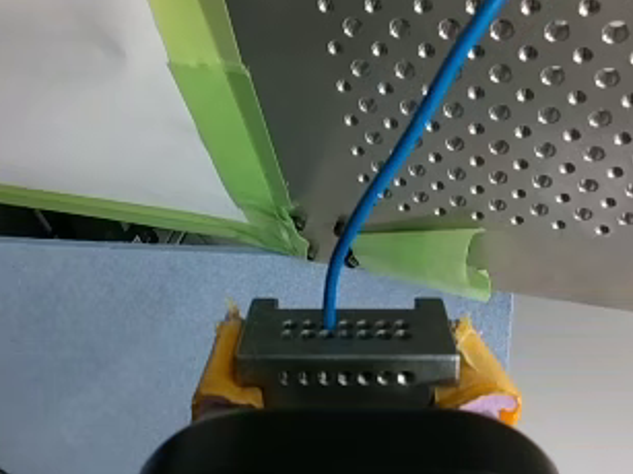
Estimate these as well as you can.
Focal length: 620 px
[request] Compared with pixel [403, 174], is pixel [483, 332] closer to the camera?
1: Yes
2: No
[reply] 2
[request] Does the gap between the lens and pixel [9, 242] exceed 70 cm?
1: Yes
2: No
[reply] 2
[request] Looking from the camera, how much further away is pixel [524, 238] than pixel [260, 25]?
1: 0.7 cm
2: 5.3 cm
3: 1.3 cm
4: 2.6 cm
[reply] 2
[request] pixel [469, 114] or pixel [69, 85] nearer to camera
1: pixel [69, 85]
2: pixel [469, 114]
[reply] 2
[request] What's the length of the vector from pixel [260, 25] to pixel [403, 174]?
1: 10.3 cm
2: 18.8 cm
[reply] 1
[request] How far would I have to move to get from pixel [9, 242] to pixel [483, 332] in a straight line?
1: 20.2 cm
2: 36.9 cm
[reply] 2
